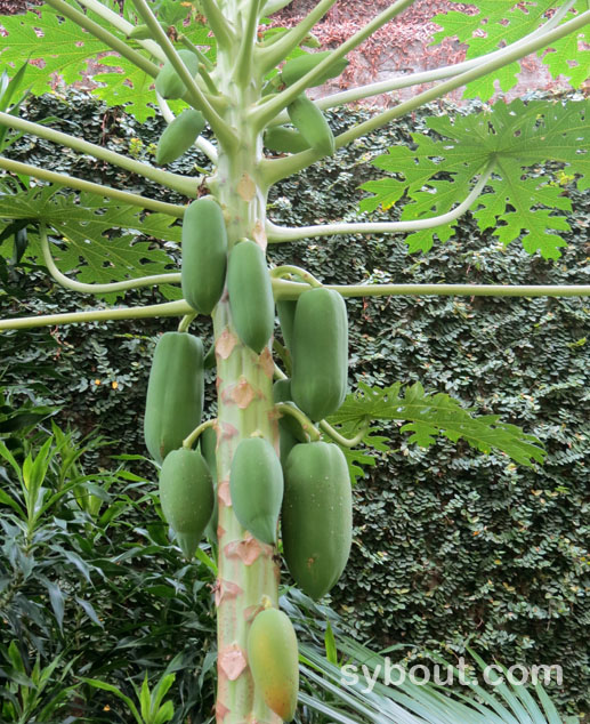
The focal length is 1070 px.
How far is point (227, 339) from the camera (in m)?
1.589
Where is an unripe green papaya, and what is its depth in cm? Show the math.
Pixel: (316, 516)
Edge pixels: (316, 597), (317, 442)
Size in the image = sqrt((317 - 316)^2 + (597 - 442)^2) = 155 px
True size ≈ 21.4 cm
Distance = focal length * true size / size in the image = 1070 * 21.4 / 155 = 147.7 cm
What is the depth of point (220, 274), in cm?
155.0
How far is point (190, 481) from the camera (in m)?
1.507
